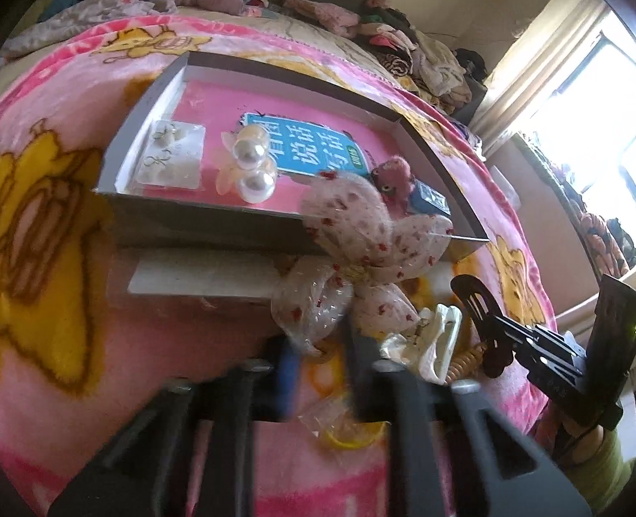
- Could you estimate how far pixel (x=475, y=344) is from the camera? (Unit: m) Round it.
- 0.19 metres
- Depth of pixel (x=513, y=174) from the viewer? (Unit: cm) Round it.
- 127 centimetres
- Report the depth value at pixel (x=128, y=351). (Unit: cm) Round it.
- 8 centimetres
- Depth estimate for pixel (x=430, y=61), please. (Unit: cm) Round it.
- 116 centimetres
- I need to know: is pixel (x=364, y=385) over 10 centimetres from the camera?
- no
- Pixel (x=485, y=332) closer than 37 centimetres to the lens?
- yes
